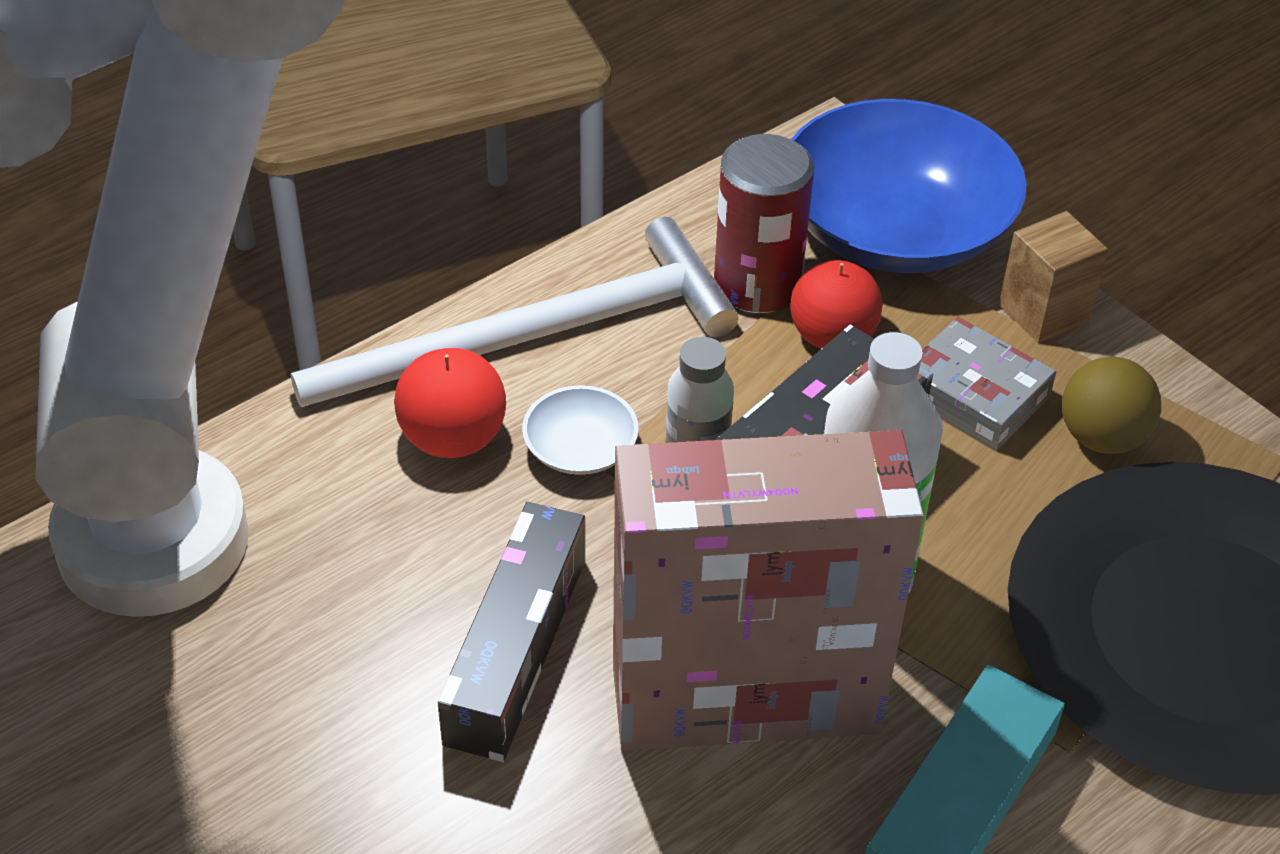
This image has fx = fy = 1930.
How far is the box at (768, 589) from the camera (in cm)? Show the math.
True size ≈ 16.4 cm
Opposite edges: (614, 598), (909, 582)
Size in the image = √((909 - 614)² + (598 - 582)²) = 295 px
Depth = focal length · true size / size in the image = 1930 · 16.4 / 295 = 107.3 cm
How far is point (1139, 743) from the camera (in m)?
1.16
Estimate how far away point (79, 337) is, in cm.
110.9
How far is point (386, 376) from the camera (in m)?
1.36
